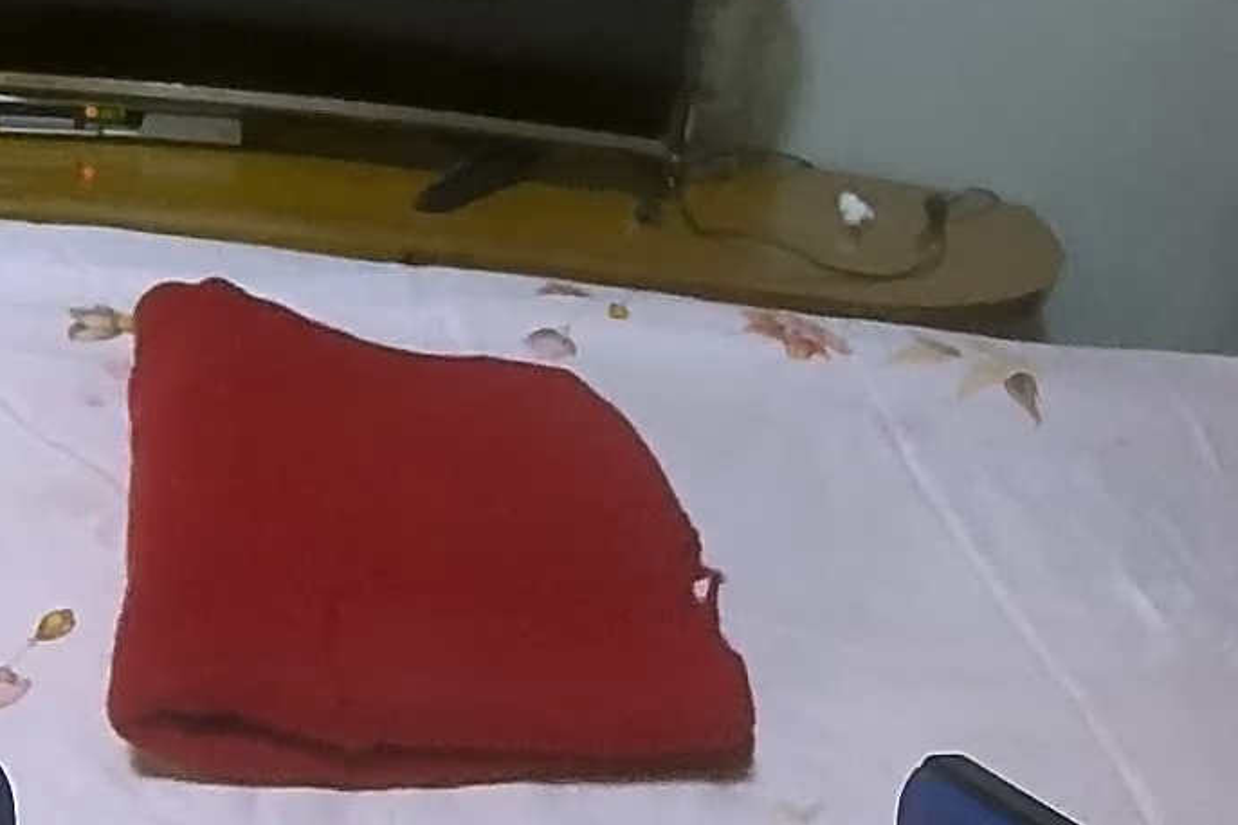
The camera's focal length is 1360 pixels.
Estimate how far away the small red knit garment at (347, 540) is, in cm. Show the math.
True size ~ 21.5 cm
Edge pixels: (129, 526), (704, 564)
Apparent size = sqrt((704 - 129)**2 + (564 - 526)**2) = 576 px
Distance from the camera = focal length * true size / apparent size = 1360 * 21.5 / 576 = 50.8 cm
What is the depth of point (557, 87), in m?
1.221
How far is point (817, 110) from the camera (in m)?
1.499
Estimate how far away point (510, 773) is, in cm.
44.3
